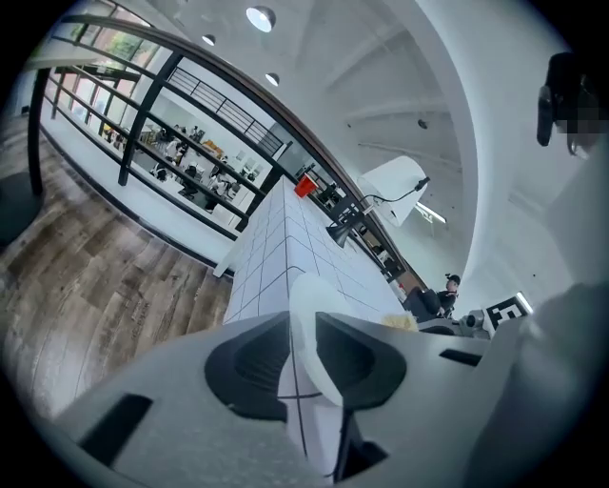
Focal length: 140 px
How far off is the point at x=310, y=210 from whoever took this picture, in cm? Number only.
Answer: 52
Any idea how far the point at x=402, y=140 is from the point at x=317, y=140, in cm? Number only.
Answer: 459
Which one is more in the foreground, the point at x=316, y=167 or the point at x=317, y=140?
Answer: point at x=317, y=140
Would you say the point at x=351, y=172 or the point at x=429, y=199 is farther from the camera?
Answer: point at x=351, y=172
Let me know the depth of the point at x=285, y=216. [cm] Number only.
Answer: 30
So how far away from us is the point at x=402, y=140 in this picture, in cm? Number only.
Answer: 325
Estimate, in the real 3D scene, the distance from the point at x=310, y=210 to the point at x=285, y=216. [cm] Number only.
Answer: 24
